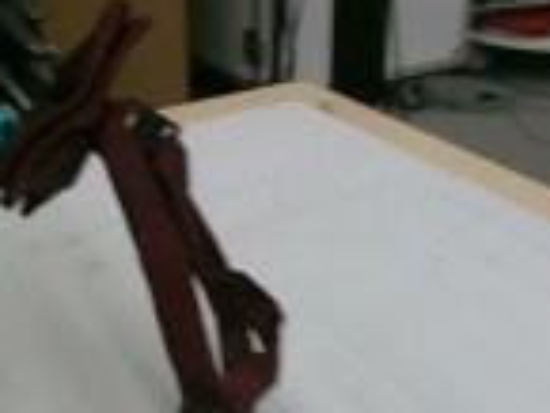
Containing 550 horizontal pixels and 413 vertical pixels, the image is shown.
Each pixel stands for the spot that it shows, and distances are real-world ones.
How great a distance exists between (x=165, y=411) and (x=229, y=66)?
2.219 metres

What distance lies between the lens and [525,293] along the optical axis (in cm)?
45.6

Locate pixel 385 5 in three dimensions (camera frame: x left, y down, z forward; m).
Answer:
(-0.195, -0.364, 1.514)

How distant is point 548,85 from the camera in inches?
113.44

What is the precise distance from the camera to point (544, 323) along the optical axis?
1.408 feet

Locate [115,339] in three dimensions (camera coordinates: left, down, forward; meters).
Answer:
(0.081, 0.067, 0.411)

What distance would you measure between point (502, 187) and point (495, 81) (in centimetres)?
240.8

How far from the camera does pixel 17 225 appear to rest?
51.9 cm

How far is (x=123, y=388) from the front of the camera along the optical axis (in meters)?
0.376

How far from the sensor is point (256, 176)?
1.933 feet

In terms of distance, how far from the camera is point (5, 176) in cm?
20.3

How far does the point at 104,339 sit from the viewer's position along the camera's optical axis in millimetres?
411

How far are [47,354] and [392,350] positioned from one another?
16.9 centimetres

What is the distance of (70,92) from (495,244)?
1.164 feet

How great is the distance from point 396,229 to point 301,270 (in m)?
0.078

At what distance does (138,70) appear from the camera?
2122 millimetres

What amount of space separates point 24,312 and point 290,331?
141 mm

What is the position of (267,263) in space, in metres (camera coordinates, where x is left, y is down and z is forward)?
(0.006, 0.033, 0.480)
